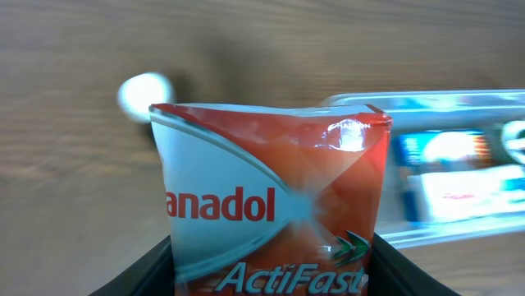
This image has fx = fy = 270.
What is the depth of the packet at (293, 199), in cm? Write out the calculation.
Actual size: about 5.5 cm
Edges: (166, 199), (379, 199)
Size in the image = 379 - 166 = 213 px
Depth = focal length * actual size / size in the image = 270 * 5.5 / 213 = 7.0 cm
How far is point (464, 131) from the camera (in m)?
0.313
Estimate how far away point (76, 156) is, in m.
0.273
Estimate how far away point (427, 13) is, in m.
0.419
